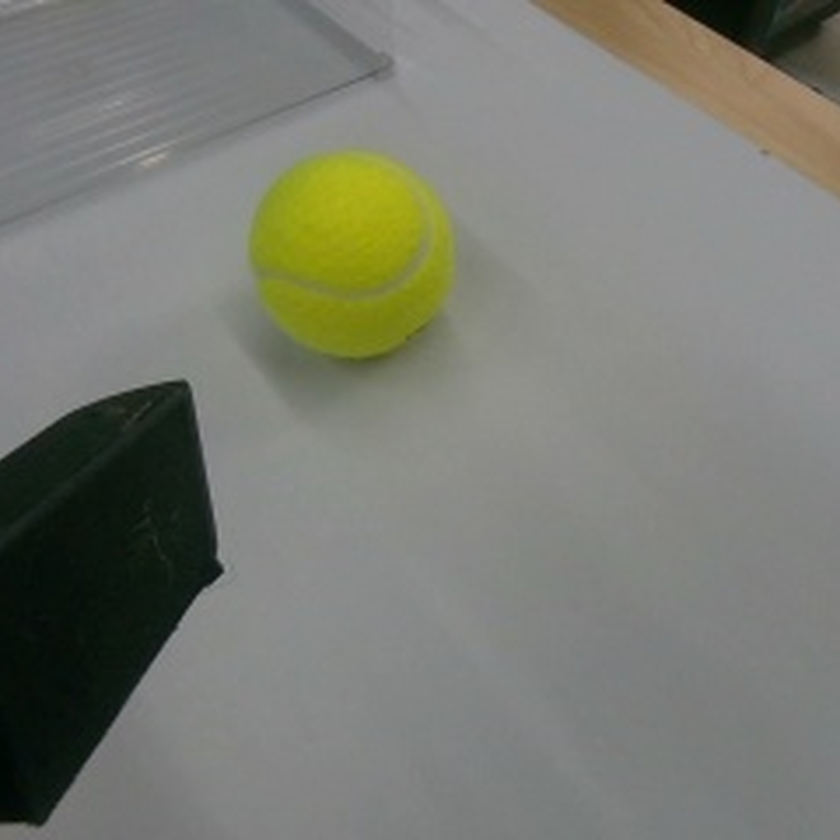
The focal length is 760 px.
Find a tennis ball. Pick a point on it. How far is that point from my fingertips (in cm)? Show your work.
Where the fingertips would meet: pixel (590, 463), depth ~ 11.2 cm
Tennis ball: pixel (355, 236), depth ~ 22.7 cm
Forward = object depth - fingertip depth = 22.7 - 11.2 = 11.5 cm
Right of the fingertips ~ -6.1 cm
Down from the fingertips ~ -6.1 cm
Straight-line distance = sqrt(forward**2 + right**2 + down**2) = sqrt(11.5**2 + (-6.1)**2 + (-6.1)**2) = 14.4 cm
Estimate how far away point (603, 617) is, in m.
0.226
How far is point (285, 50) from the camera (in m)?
0.382
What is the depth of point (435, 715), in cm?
20.6
